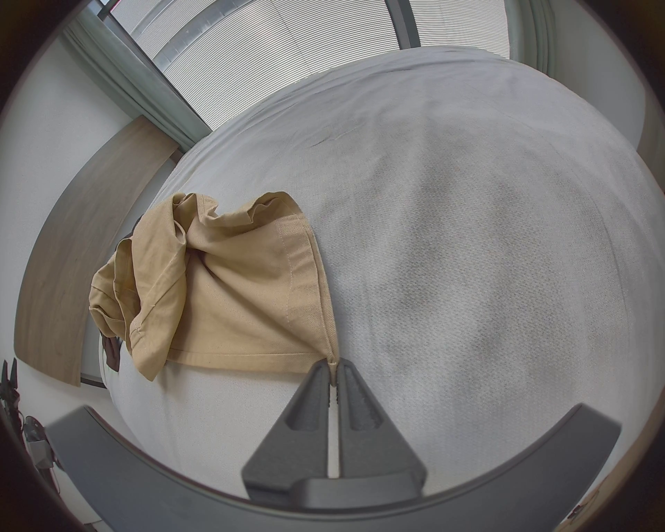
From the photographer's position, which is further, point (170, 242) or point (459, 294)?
point (170, 242)

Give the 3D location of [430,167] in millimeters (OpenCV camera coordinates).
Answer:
(80, -81, 124)

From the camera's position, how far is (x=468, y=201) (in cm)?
10.1

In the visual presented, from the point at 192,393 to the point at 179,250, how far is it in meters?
0.138

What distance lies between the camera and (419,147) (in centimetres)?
13.7

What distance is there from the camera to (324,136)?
0.209m

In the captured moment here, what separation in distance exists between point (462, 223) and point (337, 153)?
150 mm

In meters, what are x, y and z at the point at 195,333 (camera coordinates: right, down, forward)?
(-0.134, 0.066, 0.143)

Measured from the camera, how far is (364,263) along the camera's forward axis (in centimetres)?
11.6

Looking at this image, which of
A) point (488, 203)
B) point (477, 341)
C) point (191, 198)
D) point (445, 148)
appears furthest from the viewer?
point (191, 198)

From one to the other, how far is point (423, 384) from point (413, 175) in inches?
5.65

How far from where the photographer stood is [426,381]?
75 mm

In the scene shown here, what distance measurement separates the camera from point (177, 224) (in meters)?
0.144

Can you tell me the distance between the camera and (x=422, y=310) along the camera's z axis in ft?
0.295

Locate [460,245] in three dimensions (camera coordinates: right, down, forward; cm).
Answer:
(7.7, -1.2, 9.4)

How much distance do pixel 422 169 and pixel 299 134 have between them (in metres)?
0.219

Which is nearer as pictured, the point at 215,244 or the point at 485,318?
the point at 485,318

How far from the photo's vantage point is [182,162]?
0.799 m

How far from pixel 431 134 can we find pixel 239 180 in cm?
27.4

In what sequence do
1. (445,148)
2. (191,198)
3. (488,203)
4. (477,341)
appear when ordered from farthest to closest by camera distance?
(191,198), (445,148), (488,203), (477,341)

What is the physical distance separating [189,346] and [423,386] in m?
0.201

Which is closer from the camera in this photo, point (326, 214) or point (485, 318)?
point (485, 318)

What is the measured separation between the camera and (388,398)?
78mm
